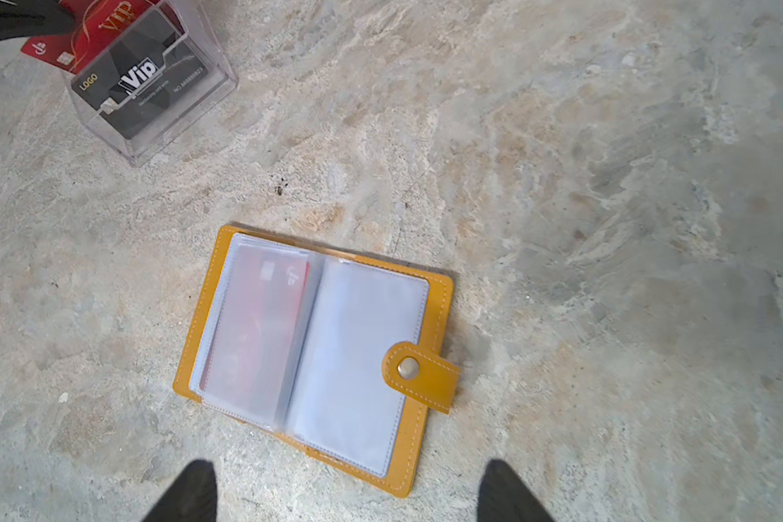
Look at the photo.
Right or left: which way to slide the gripper toward the mustard card holder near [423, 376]?
Answer:
right
how much to nudge the hand left or right for the red credit card
Answer:
left 1.9 in
How much further along its pointing direction must the tool tip go to reach the level of the mustard card holder?
Answer:
4.1 in
how far ahead of the gripper tips is the red credit card along its axis
Answer:
6.4 in
